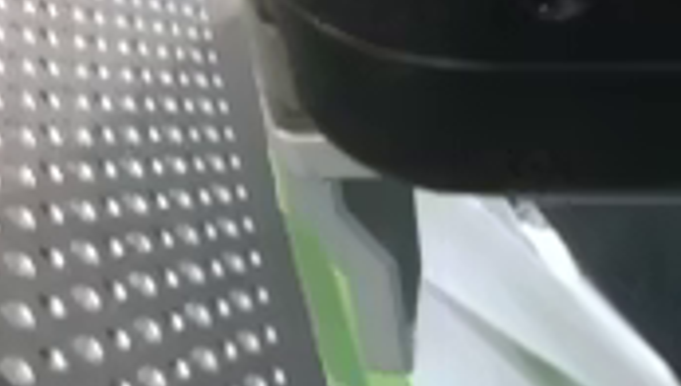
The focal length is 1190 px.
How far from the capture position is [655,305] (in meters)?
0.844

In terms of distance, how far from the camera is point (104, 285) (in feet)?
1.128

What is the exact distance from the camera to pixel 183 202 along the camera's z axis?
1.375ft

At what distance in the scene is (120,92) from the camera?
44.3 cm

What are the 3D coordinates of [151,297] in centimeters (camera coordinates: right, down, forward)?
(-5.4, 3.0, 35.7)

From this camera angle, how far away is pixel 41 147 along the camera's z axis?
1.228ft

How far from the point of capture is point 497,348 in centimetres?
55.8

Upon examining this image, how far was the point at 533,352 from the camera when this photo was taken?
0.593m

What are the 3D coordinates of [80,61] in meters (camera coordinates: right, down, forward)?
(-0.087, -0.045, 0.437)

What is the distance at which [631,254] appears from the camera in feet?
2.812

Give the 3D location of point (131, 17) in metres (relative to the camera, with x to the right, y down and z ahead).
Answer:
(-0.081, -0.069, 0.503)

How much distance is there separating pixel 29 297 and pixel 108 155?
0.309ft

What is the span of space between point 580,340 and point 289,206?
0.934ft

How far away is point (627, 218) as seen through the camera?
863 millimetres
